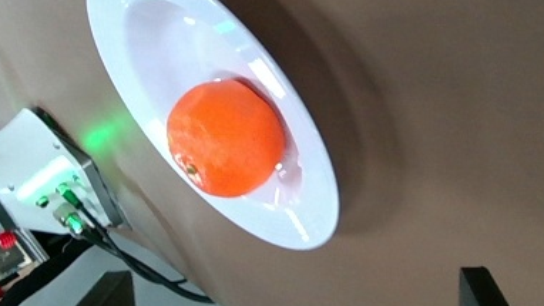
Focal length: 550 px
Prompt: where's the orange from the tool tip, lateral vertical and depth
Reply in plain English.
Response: 5.0 centimetres left, 0.9 centimetres up and 15.2 centimetres forward from the fingertips.

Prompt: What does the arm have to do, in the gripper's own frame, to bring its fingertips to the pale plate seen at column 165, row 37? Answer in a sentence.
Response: Using the gripper's own axes, the move from the fingertips to the pale plate seen at column 165, row 37 is 9.8 centimetres left, 6.2 centimetres up and 20.6 centimetres forward.

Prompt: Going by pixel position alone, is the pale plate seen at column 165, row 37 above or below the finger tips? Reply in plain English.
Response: In the picture, the pale plate seen at column 165, row 37 is above the finger tips.

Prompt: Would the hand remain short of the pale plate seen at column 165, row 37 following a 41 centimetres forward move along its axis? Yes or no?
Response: no

